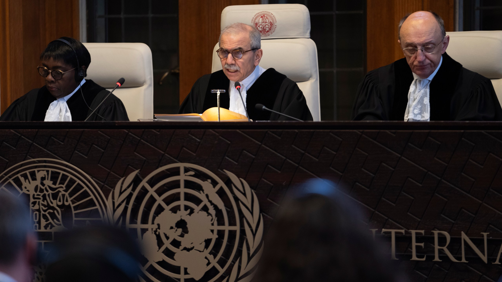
the eyeglasses at pixel (423, 49) span: 0.15 meters.
deeper object, the microphone at pixel (266, 109) vs the black headphone at pixel (79, 70): The black headphone.
